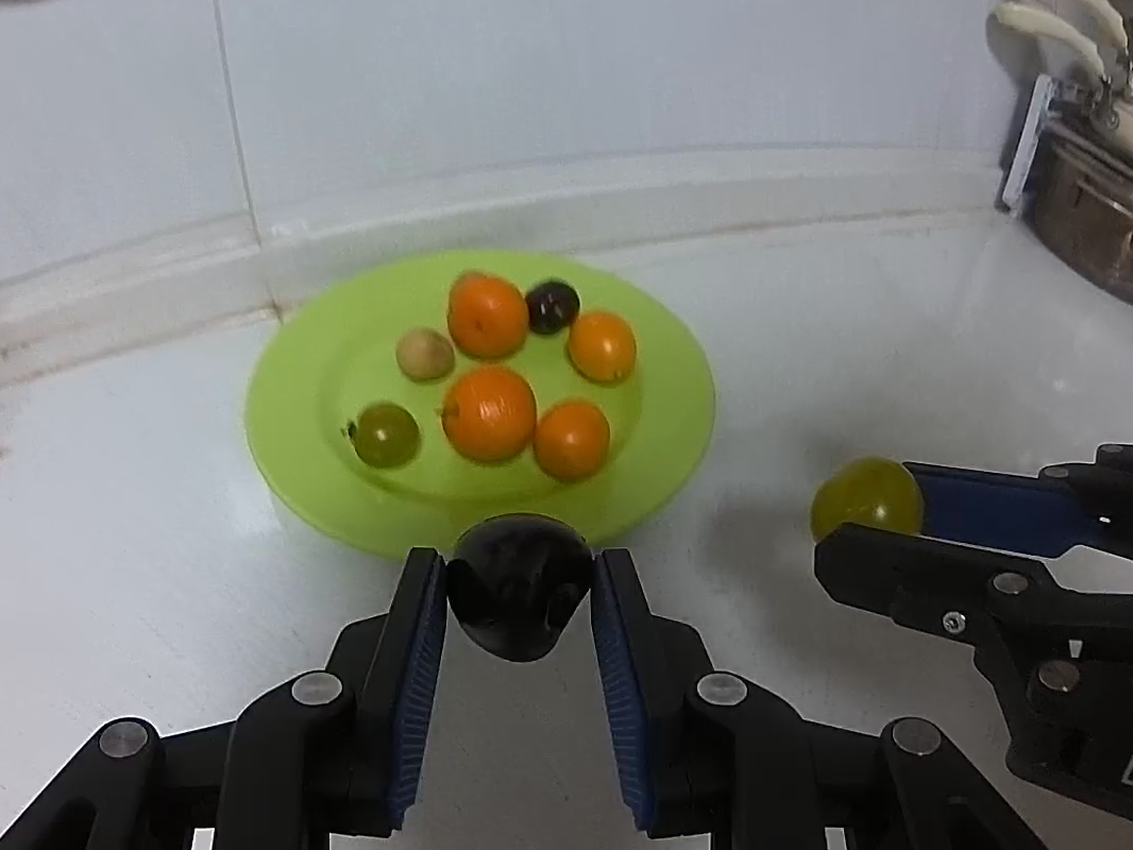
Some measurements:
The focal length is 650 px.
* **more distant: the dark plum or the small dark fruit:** The small dark fruit.
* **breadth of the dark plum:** 2.5 cm.
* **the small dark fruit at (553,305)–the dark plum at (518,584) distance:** 23.6 cm.
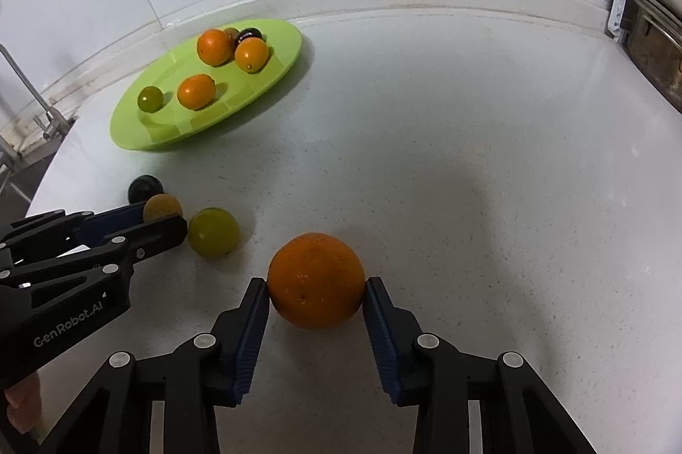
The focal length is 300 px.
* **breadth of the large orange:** 3.8 cm.
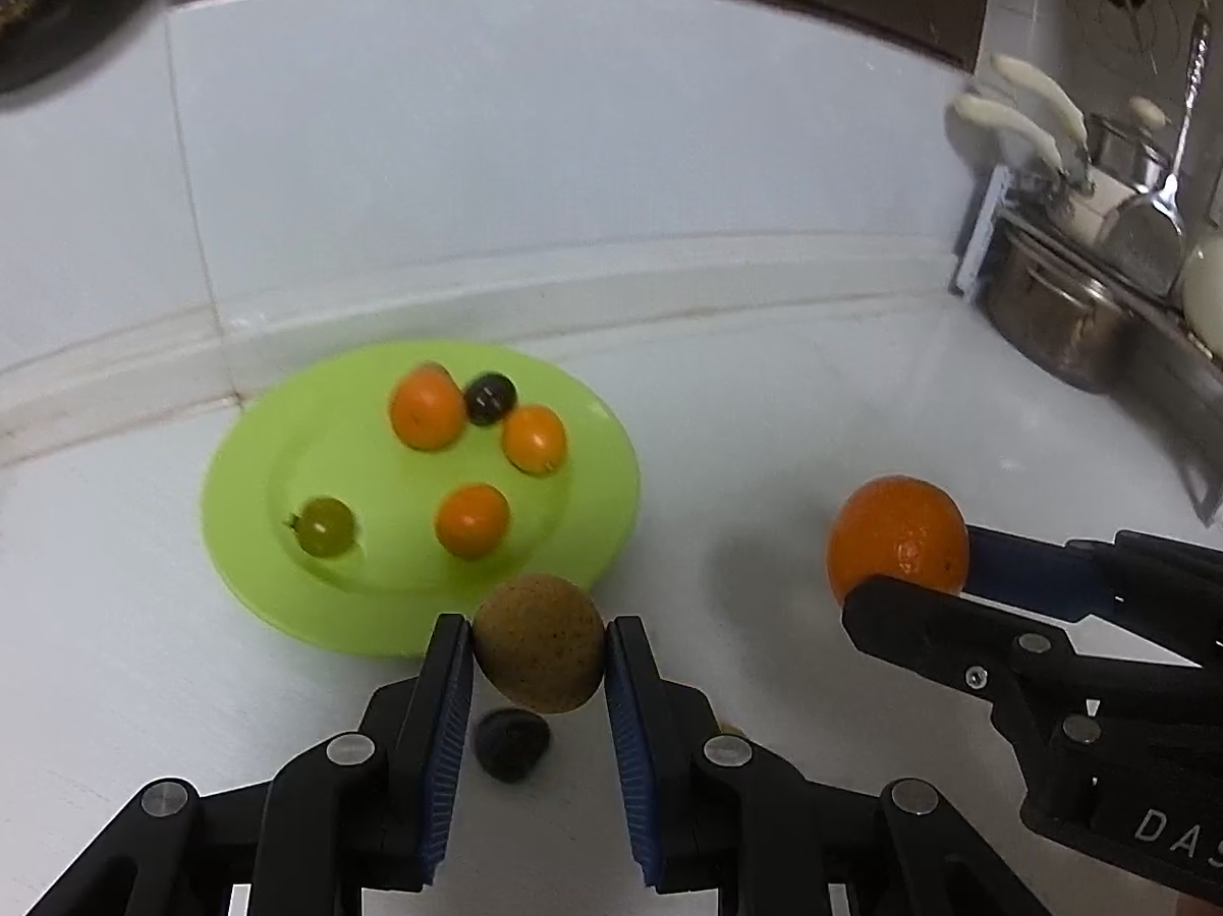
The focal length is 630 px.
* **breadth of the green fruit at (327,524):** 2.9 cm.
